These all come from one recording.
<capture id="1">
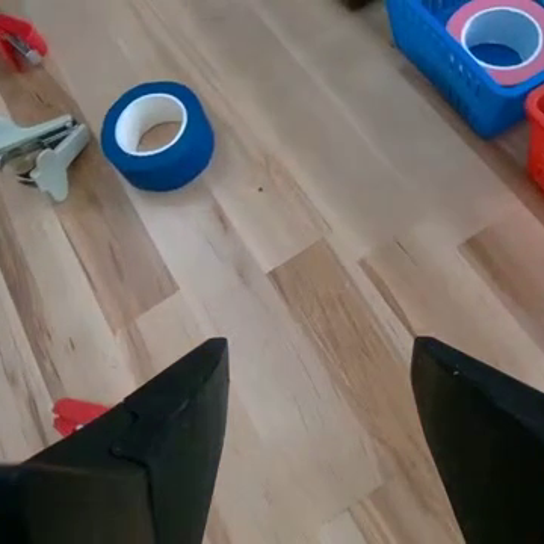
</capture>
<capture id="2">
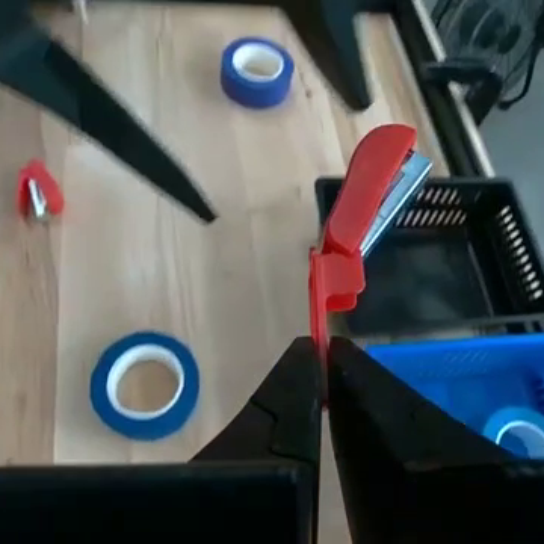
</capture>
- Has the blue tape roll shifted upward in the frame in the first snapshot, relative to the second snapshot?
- Yes.
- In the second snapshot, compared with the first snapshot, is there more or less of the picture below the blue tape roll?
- Less.
